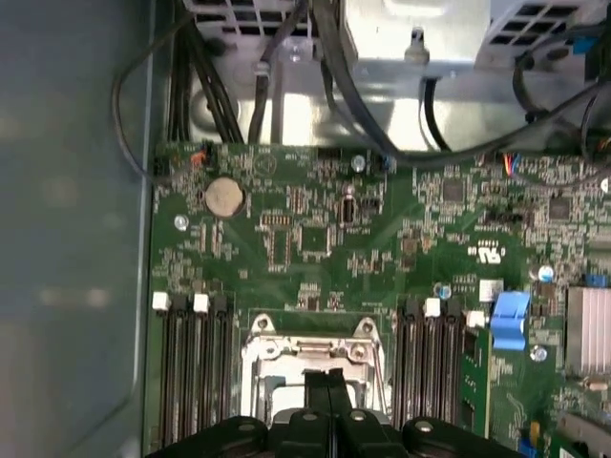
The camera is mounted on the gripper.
**Judging by the image, how wide do you think the blue connector @ (510,312) is?**
17 millimeters

**I'm curious how long the blue connector @ (510,312) is.
1) 46 millimeters 2) 31 millimeters**
2

**Find the depth of the blue connector @ (510,312).
1) 198 millimeters 2) 101 millimeters 3) 52 millimeters**
1

